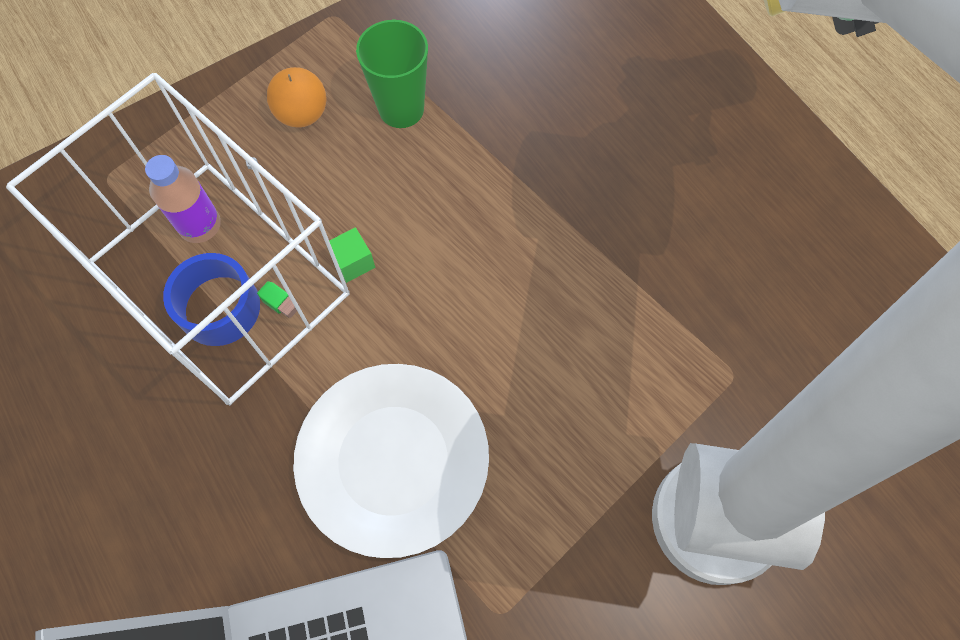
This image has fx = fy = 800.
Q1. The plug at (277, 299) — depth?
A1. The depth is 35.1 inches.

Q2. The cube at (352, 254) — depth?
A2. The depth is 35.1 inches.

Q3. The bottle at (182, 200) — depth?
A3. The depth is 33.8 inches.

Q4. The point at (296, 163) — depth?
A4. The depth is 38.5 inches.

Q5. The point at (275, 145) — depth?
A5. The depth is 38.8 inches.

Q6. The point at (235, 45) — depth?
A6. The depth is 81.3 inches.

